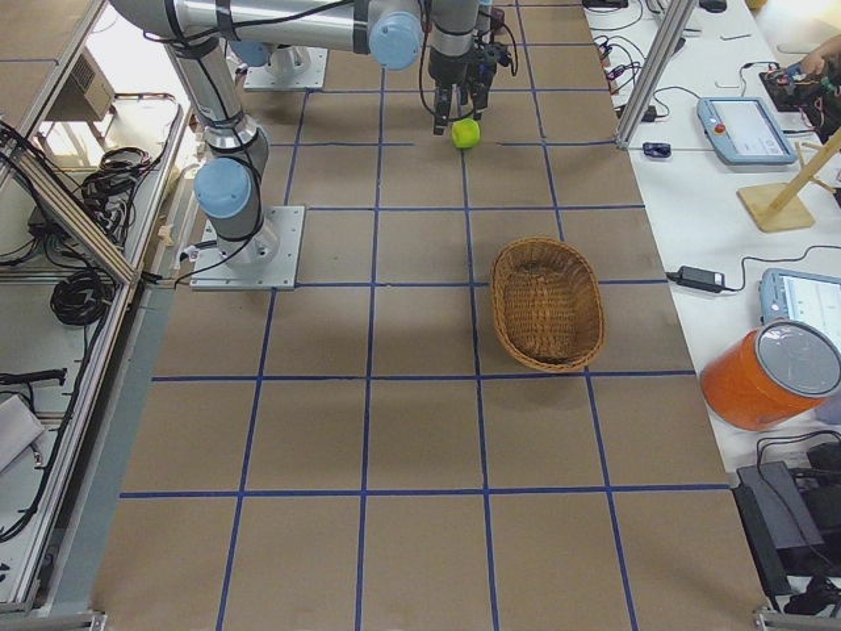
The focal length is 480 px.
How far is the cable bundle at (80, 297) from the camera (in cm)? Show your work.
Real size ≈ 22.8 cm
Edge pixels: (50, 297), (109, 297)
Size in the image = 109 - 50 = 59 px
Depth = focal length · real size / size in the image = 480 · 22.8 / 59 = 185.5 cm
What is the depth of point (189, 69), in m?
0.91
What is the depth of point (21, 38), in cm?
163.2
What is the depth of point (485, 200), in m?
1.31
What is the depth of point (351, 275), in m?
1.20
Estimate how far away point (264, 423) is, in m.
1.02
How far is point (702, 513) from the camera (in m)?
0.92
